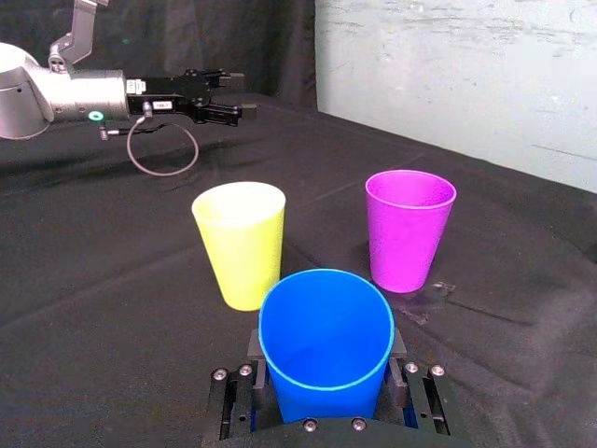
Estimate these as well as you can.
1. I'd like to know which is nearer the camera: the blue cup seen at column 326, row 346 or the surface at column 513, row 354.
The blue cup seen at column 326, row 346.
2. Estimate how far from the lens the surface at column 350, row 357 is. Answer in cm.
19 centimeters.
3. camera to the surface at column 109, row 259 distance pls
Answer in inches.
13 inches.
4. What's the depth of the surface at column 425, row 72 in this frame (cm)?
83 centimeters.
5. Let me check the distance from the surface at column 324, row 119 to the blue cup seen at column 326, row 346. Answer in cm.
59 centimeters.
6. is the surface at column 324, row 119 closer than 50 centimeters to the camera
No.
